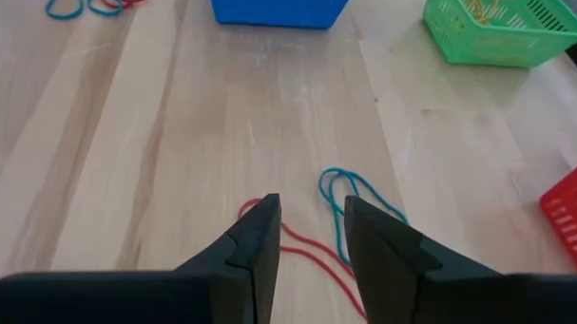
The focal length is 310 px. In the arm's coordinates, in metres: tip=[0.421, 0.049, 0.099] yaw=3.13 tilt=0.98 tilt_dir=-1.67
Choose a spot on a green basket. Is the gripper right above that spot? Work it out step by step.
Green basket: pixel (490, 42)
Going straight down, the gripper lands at: (280, 278)
Gap right in the image: about 0.213 m
Gap up in the image: about 0.231 m
Image right, in the arm's axes = (cos(yaw), sin(yaw)) = (cos(3.13), sin(3.13)) = (-1.000, 0.012)
Image up, in the arm's axes = (-sin(yaw), cos(yaw)) = (-0.012, -1.000)
Move = gap right * image right + gap up * image up = 0.213 * (-1.000, 0.012) + 0.231 * (-0.012, -1.000) = (-0.216, -0.228) m
Goal = tip + move = (0.421, 0.049) + (-0.216, -0.228) = (0.205, -0.179) m
Length of the move = sqrt((-0.216)^2 + (-0.228)^2) = 0.314 m
Lined up (within 0.02 m)? 0.314 >= 0.02, so no
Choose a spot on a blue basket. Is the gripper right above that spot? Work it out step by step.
Blue basket: pixel (274, 4)
Going straight down, the gripper lands at: (280, 278)
Gap right in the image: about -0.014 m
Gap up in the image: about 0.244 m
Image right, in the arm's axes = (cos(yaw), sin(yaw)) = (cos(3.13), sin(3.13)) = (-1.000, 0.012)
Image up, in the arm's axes = (-sin(yaw), cos(yaw)) = (-0.012, -1.000)
Move = gap right * image right + gap up * image up = -0.014 * (-1.000, 0.012) + 0.244 * (-0.012, -1.000) = (0.011, -0.244) m
Goal = tip + move = (0.421, 0.049) + (0.011, -0.244) = (0.432, -0.195) m
Length of the move = sqrt(0.011^2 + (-0.244)^2) = 0.244 m
Lined up (within 0.02 m)? 0.244 >= 0.02, so no
